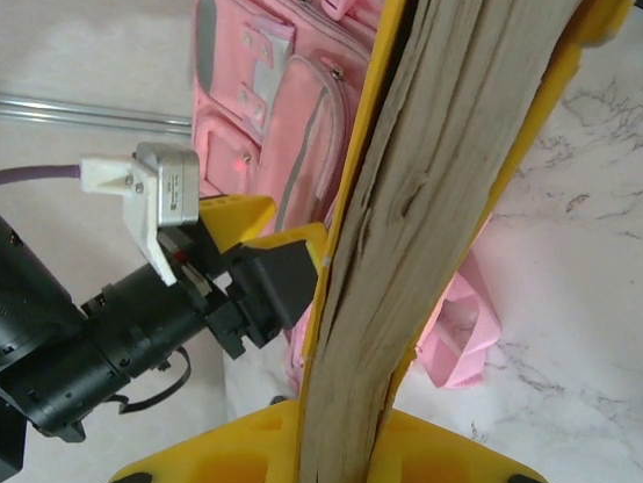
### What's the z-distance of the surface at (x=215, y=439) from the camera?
around 7.4cm

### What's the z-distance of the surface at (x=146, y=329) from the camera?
around 26.8cm

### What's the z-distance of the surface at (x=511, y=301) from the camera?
around 28.5cm

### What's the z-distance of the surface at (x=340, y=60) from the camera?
around 34.0cm

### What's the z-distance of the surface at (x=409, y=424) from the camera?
around 7.9cm

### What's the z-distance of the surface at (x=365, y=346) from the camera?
around 6.1cm

